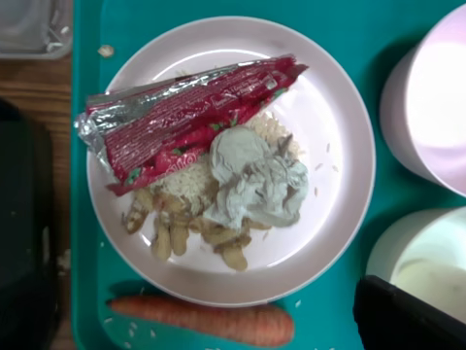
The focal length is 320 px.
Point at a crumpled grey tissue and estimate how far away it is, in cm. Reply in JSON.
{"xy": [258, 185], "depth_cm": 16.3}
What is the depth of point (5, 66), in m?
0.215
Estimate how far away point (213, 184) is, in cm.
20.5
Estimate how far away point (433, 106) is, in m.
0.223
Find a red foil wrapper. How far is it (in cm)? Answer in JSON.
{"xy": [184, 116], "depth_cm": 17.7}
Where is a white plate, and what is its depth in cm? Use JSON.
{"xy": [332, 146], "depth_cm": 22.1}
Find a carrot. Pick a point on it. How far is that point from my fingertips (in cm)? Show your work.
Where the fingertips would meet: pixel (202, 287), depth: about 9.5 cm
Carrot: pixel (205, 321), depth: about 21.3 cm
Forward = object depth - fingertip depth = 21.3 - 9.5 = 11.8 cm
Right of the fingertips: about 0.1 cm
Down from the fingertips: about 6.5 cm
Total distance = sqrt(forward^2 + right^2 + down^2) = sqrt(11.8^2 + 0.1^2 + 6.5^2) = 13.5 cm
